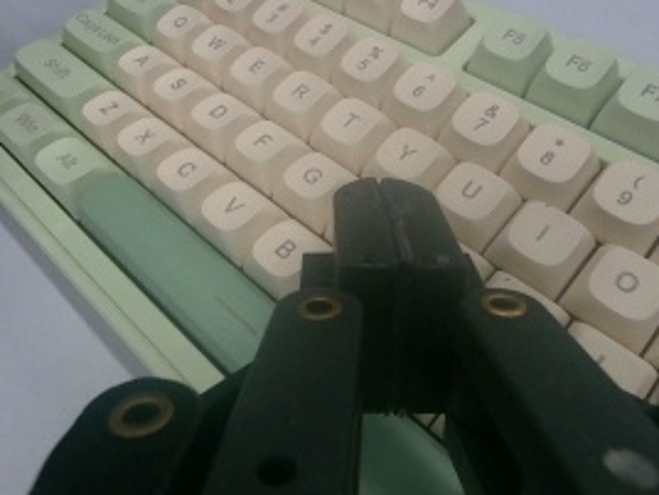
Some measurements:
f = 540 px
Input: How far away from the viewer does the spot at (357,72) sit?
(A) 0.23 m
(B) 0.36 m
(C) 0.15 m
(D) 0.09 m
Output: C
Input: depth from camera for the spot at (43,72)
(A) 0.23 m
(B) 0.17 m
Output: B
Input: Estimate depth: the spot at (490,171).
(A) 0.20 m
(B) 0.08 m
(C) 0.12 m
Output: C
